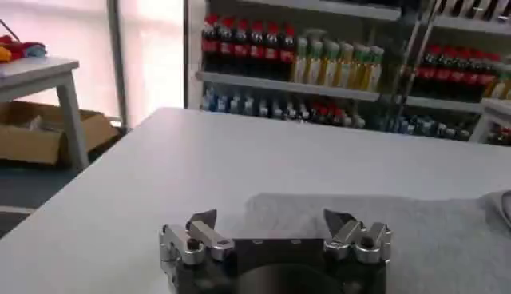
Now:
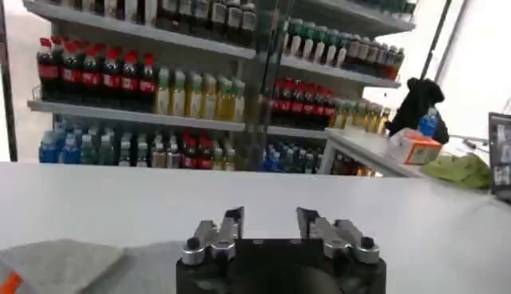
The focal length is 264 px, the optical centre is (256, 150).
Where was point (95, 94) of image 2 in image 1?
[243, 65]
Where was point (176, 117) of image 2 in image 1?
[310, 85]
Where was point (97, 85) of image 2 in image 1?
[246, 56]
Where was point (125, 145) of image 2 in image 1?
[263, 111]
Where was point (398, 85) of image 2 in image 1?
out of view
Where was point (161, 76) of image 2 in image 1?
[300, 45]
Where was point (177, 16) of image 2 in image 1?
out of view
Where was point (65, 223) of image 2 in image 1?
[296, 161]
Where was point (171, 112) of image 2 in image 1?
[306, 80]
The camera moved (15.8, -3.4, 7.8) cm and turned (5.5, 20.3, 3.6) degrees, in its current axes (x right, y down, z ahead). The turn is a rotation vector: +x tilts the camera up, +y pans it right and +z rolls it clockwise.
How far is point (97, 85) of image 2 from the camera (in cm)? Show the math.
In image 1: (246, 56)
Lens distortion: small
Without the rotation = (246, 56) rotated by (-5.5, -20.3, -3.6) degrees = (143, 81)
Shift in x = 143 − 97 = 46 px
Pixels from centre = 143 − 256 = -113 px
Depth = (focal length × move right − pixels from centre × move ahead) ÷ shift = (264 × 15.8 − (-113) × 7.8) ÷ 46 = (4171.2 − (-881.4)) ÷ 46 = 5052.6 ÷ 46 = 109.8 cm
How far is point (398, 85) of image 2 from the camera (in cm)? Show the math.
In image 1: out of view, so can't triangulate
Estimated depth ≈ 163.0 cm
